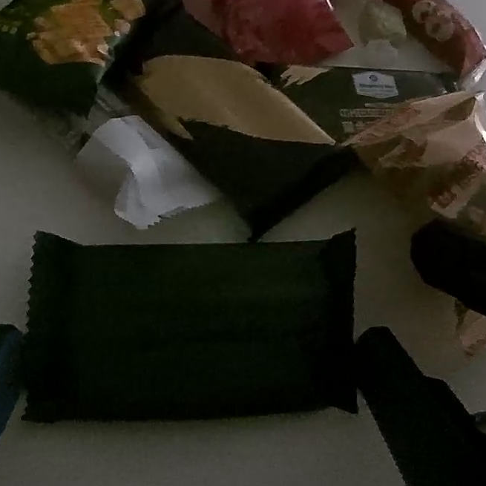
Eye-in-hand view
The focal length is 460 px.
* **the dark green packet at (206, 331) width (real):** 46 millimeters
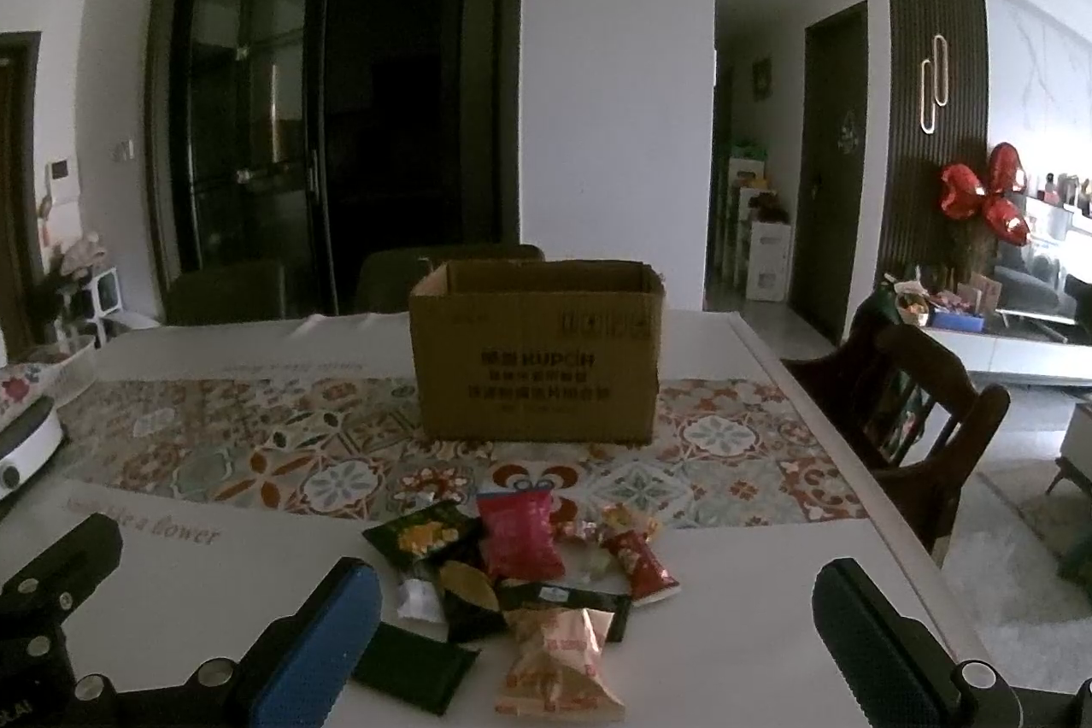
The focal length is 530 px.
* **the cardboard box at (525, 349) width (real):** 225 millimeters
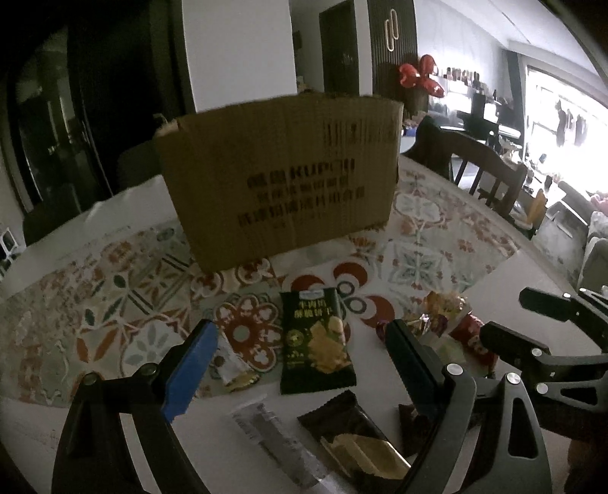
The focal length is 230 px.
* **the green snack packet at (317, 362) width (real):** 45 millimeters
